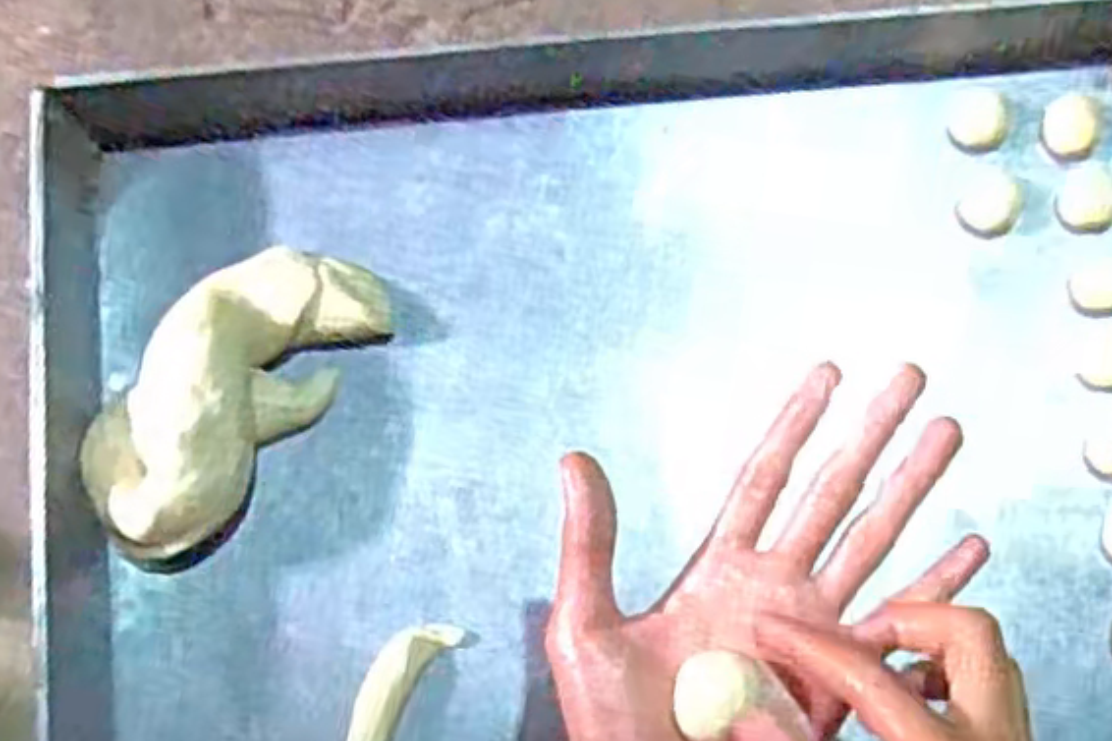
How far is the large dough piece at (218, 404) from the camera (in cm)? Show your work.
Endpoints: (351, 262), (115, 542)
Actual size ≈ 15.7 cm
Size in the image = sqrt((351 - 115)^2 + (542 - 262)^2) = 366 px
Focal length ≈ 1200 px
Distance = focal length * actual size / size in the image = 1200 * 15.7 / 366 = 51.5 cm
